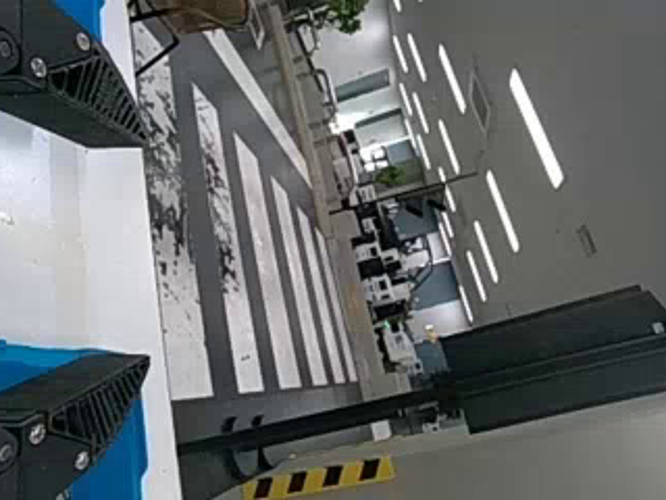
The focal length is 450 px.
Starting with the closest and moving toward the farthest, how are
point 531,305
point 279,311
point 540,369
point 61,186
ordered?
point 61,186
point 540,369
point 279,311
point 531,305

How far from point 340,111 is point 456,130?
1.935 metres

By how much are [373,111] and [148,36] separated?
5.248 m

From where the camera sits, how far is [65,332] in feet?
1.596

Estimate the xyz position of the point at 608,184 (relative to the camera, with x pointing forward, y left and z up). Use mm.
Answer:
(3506, -2063, 494)

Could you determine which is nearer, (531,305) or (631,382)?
(631,382)

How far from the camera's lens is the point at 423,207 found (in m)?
7.349

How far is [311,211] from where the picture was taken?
6754mm

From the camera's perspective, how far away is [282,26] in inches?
306.16

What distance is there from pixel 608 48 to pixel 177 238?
9.522 ft

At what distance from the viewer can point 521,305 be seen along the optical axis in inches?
295.72

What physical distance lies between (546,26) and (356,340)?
498.2 centimetres

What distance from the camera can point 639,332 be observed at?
150.4 centimetres

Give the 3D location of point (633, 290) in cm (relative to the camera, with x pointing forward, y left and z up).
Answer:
(160.6, -102.6, -13.9)

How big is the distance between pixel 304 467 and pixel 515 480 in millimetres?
1020

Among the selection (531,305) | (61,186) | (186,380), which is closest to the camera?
(61,186)

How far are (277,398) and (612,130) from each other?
298.5 centimetres

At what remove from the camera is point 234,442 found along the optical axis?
64.61 inches

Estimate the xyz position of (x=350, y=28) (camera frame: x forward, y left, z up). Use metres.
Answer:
(7.858, -0.296, 3.866)

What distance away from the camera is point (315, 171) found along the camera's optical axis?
7377 mm

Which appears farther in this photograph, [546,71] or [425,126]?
[425,126]

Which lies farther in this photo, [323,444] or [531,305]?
[531,305]

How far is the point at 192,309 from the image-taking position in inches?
92.29
